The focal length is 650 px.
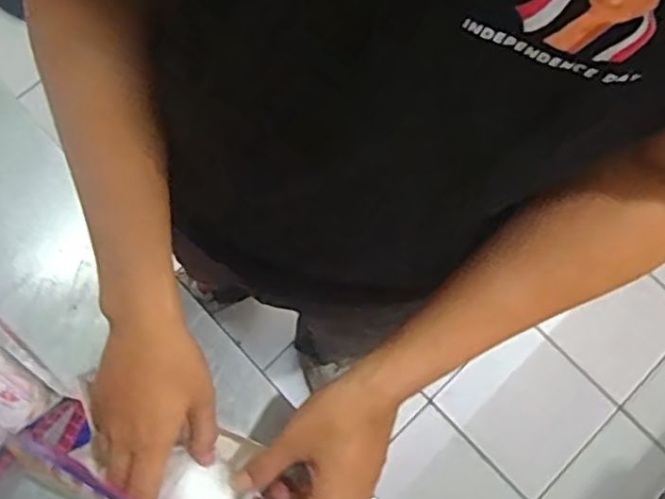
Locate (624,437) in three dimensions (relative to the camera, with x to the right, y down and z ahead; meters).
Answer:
(0.603, 0.395, 1.418)

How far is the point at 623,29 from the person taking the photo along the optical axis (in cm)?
23.4

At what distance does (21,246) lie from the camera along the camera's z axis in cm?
59.7

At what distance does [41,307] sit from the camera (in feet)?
1.885

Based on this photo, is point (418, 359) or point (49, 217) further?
point (49, 217)

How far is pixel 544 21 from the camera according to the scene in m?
0.239

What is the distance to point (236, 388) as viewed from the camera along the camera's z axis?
1.920 feet

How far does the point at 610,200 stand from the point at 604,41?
182 millimetres

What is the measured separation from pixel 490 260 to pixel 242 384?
26.4 cm

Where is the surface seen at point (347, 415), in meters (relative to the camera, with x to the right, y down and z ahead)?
(0.009, 0.122, 0.475)

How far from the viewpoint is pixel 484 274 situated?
44.4 cm

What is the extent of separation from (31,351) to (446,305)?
371 mm

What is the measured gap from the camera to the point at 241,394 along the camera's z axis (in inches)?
23.00

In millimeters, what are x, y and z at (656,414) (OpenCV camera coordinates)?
(697, 363, 1489)

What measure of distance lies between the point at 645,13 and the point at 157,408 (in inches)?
15.02

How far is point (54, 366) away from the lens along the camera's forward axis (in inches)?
22.43

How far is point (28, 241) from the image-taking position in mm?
601

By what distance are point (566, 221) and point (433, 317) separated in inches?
4.21

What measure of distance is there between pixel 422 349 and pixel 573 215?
13.2cm
